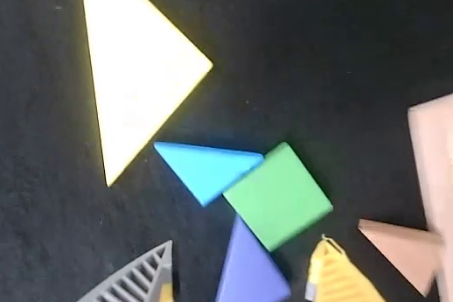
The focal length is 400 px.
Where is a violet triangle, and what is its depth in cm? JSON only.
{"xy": [247, 291], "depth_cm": 18.4}
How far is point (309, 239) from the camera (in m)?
0.185
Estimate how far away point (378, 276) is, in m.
0.189
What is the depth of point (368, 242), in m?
0.184
